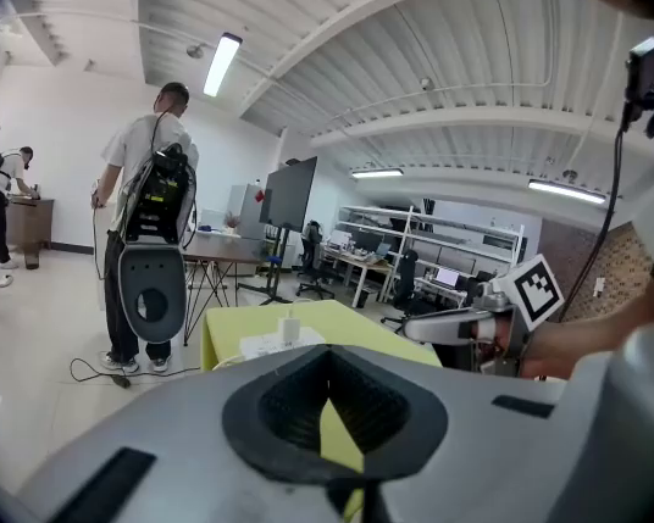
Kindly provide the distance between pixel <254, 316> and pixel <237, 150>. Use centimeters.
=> Roughly 328.4 cm in a straight line.
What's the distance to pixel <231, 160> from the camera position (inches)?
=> It's roughly 106.8 in from the lens.
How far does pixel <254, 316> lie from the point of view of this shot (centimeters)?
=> It's roughly 58.2 cm from the lens.
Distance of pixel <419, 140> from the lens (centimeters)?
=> Its depth is about 247.0 cm.
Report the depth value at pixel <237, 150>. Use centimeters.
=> I'd say 272.5 cm.
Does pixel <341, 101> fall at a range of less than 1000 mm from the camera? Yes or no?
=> No.
